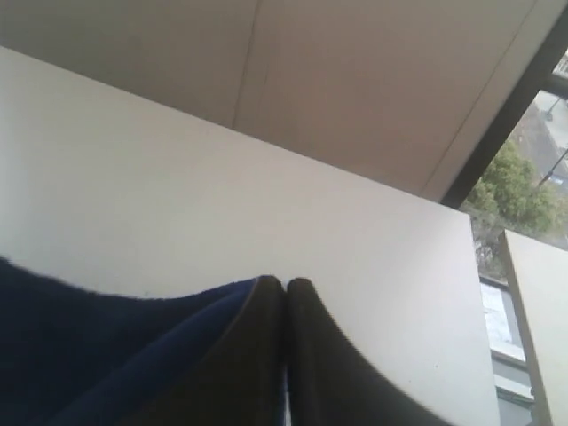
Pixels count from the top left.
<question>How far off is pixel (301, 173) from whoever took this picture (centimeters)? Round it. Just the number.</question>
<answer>79</answer>
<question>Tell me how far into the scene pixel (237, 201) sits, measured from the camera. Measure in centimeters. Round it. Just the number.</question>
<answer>69</answer>
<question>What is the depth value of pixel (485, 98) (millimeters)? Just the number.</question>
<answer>1023</answer>
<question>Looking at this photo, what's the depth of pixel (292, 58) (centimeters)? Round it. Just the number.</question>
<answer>103</answer>
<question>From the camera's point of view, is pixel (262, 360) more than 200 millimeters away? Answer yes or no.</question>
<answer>no</answer>
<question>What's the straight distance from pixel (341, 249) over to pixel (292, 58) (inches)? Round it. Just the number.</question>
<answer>22</answer>
